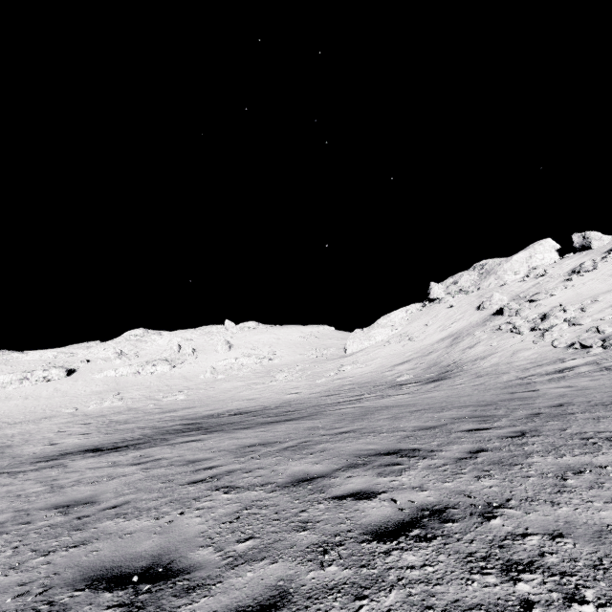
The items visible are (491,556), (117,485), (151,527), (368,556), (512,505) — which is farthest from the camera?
(117,485)

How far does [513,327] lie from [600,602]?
30365 millimetres

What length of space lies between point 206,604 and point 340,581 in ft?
3.20

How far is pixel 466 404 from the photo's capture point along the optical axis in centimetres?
1126

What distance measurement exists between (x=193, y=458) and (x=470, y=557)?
7415 mm

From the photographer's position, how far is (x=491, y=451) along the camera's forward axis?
4664 millimetres

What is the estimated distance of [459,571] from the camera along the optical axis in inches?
83.7

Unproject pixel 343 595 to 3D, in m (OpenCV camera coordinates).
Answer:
(0.25, 1.95, 2.06)

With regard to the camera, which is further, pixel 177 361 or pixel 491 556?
pixel 177 361

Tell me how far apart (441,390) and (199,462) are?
580 inches

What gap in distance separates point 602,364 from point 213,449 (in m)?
18.2

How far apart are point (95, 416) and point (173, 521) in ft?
117

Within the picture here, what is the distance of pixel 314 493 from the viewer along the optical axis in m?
4.06

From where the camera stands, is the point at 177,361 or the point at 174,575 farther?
the point at 177,361

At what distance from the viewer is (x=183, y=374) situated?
155 feet

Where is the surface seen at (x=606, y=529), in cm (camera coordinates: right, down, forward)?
(234, 174, 238)

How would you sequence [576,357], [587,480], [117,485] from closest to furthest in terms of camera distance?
[587,480]
[117,485]
[576,357]

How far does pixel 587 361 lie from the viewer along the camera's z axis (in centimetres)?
1591

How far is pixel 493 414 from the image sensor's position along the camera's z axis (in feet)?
27.2

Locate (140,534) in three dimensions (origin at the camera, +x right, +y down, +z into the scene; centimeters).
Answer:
(-196, 269, 361)

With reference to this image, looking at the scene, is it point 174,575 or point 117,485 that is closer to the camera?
point 174,575

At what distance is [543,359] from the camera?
1942 centimetres

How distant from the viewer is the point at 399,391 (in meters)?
20.9
